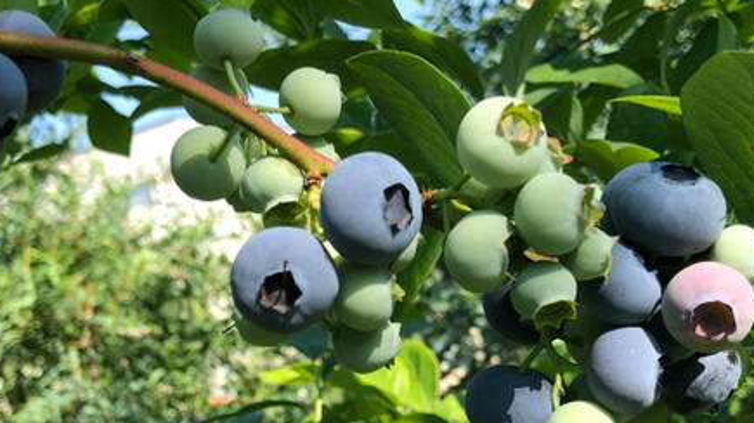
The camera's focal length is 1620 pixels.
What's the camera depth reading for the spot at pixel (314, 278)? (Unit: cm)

22 centimeters

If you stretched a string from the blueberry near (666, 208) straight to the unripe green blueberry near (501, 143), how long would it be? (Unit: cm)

3 centimeters

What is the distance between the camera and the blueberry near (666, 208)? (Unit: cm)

23 centimeters

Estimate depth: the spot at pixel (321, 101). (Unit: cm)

25 centimeters

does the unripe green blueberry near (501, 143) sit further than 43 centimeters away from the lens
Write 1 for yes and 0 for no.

0

